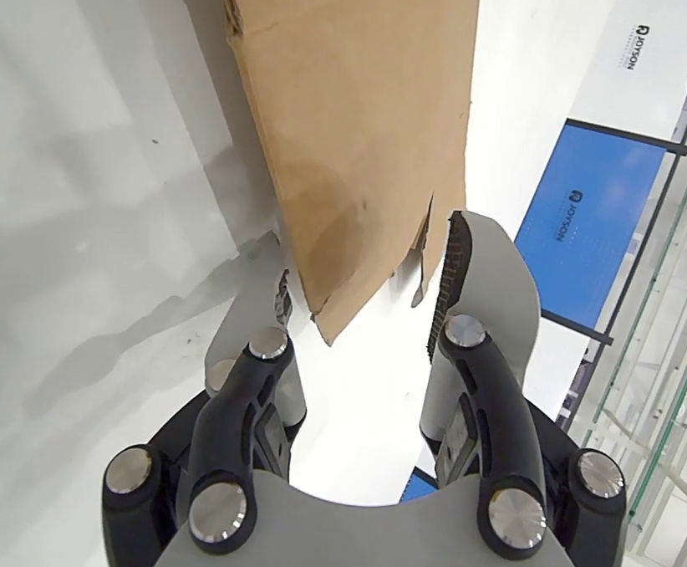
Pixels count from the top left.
distance from camera to the surface at (134,419)? -> about 4.5 inches
Report the depth value at the surface at (105,107). -> about 3.0 inches
Between the surface at (546,236) and the surface at (417,300), what's closest to the camera? -> the surface at (417,300)
As seen in the photo, which lies farther from the camera: the surface at (261,377) or the surface at (470,10)? -> the surface at (470,10)
Please compute the straight-line distance between the surface at (470,10) and the surface at (546,236). -> about 113.8 inches
What's the depth to the surface at (510,29)? -> about 9.2 inches
Estimate the real-world distance between the surface at (417,300) and the surface at (134,419). -> about 7.5 inches
How much distance lies between the surface at (105,107) and the surface at (510,29), point to point? -> about 10.0 inches
